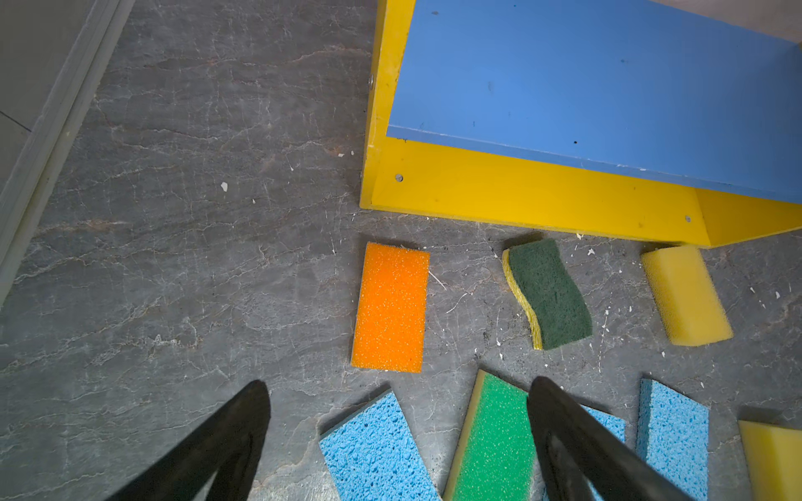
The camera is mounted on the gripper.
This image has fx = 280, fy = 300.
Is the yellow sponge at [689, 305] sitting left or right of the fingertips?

Right.

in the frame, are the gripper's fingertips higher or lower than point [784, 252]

The gripper's fingertips are lower in the frame.

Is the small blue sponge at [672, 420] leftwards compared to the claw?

no

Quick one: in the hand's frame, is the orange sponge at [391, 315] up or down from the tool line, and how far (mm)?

The gripper should go 101 mm down.

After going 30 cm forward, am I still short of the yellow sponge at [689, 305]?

no

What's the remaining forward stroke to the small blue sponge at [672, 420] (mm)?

That'd be 130 mm.

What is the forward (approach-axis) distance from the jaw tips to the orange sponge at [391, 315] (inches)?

Roughly 6.1 in ahead of the tips.

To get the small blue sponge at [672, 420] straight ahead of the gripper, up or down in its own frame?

It's down.

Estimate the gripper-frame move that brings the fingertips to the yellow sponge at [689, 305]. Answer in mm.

Go 354 mm right, 134 mm down and 210 mm forward.

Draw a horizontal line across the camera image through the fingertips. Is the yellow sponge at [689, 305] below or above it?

The yellow sponge at [689, 305] appears above the fingertips in the camera image.

